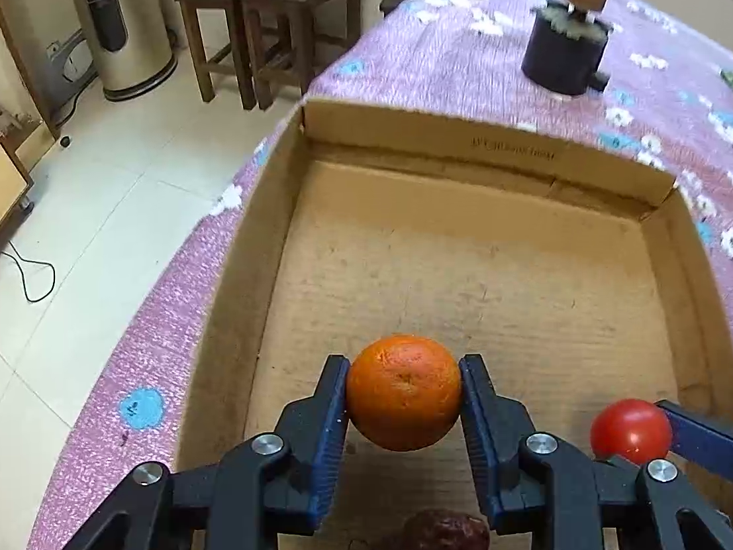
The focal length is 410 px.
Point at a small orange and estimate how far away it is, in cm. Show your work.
Pixel: (402, 384)
Opposite edges: (346, 392), (459, 392)
Size in pixels = 459 − 346 = 113 px
Actual size ≈ 3.0 cm
Distance = focal length × actual size ÷ size in pixels = 410 × 3.0 ÷ 113 = 10.9 cm
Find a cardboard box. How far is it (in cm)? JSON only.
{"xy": [553, 259], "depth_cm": 18.7}
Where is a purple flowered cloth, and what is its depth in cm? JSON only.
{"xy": [450, 50], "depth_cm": 28.4}
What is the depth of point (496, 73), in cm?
27.9
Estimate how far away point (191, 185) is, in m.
1.153
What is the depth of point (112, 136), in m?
1.255
